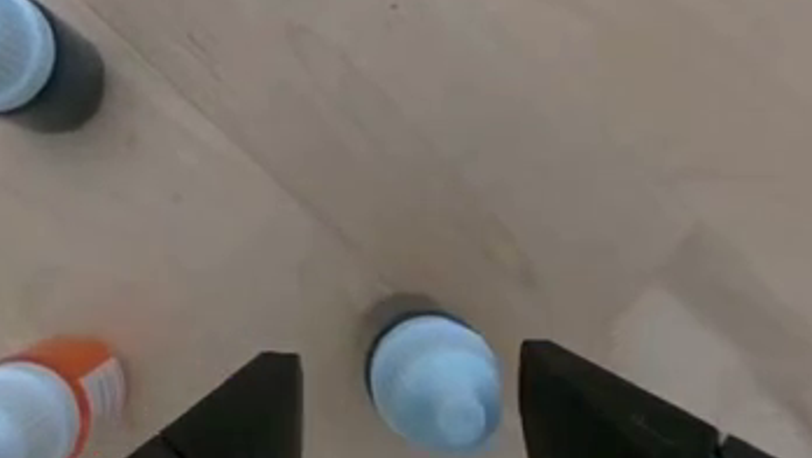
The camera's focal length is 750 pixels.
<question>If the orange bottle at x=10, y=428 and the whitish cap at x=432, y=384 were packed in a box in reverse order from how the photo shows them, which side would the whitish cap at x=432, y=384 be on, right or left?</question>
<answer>left</answer>
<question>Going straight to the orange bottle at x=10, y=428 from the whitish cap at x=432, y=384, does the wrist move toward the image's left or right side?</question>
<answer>left</answer>
